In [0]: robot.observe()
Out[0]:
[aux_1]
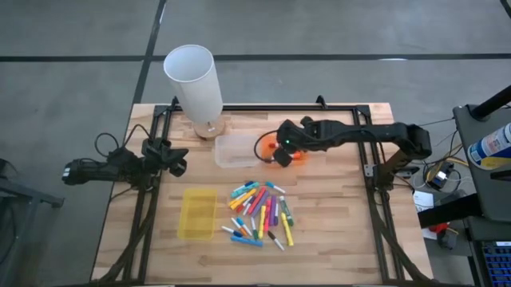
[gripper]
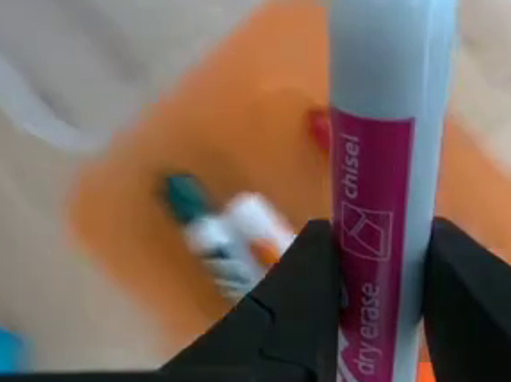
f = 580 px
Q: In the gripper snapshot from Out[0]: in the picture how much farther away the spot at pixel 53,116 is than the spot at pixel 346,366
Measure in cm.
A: 18.2 centimetres
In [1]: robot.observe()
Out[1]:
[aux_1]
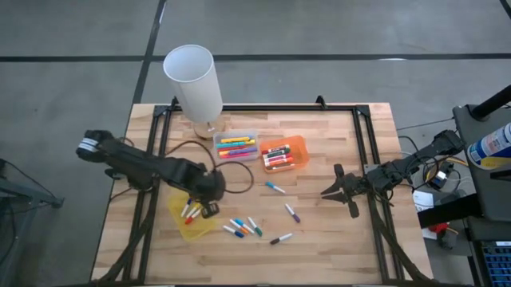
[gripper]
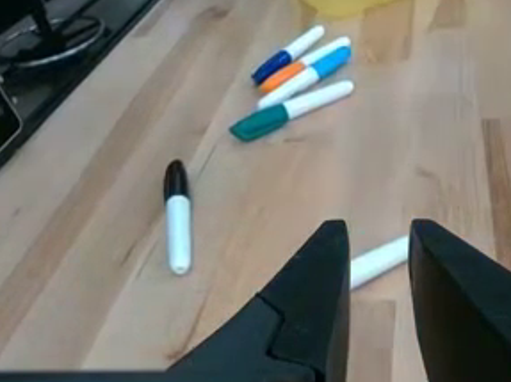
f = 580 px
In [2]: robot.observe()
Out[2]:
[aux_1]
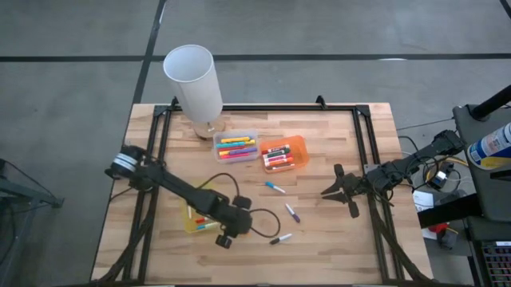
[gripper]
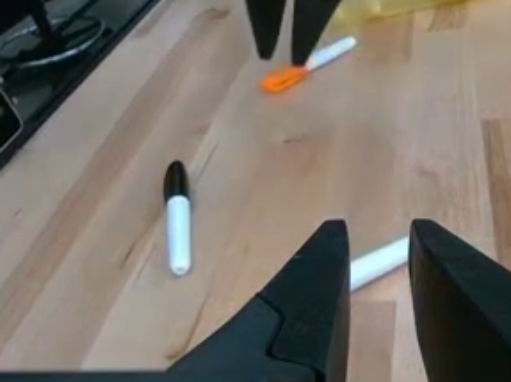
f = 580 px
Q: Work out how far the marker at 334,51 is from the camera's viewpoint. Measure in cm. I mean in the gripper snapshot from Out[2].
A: 43.1 centimetres
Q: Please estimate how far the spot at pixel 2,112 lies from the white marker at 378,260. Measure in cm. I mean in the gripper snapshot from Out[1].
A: 28.9 centimetres
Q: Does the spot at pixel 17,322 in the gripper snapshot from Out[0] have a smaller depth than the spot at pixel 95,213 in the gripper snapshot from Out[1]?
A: yes
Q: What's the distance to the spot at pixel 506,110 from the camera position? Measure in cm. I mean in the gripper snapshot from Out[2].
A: 33.1 centimetres
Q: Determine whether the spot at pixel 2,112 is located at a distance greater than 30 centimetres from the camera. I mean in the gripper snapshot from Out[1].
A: yes
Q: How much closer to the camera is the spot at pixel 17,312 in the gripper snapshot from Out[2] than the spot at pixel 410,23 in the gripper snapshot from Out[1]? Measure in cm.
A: 15.1 centimetres
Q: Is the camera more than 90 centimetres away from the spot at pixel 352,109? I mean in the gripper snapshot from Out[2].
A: no
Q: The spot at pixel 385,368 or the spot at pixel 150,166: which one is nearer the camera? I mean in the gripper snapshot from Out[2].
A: the spot at pixel 385,368
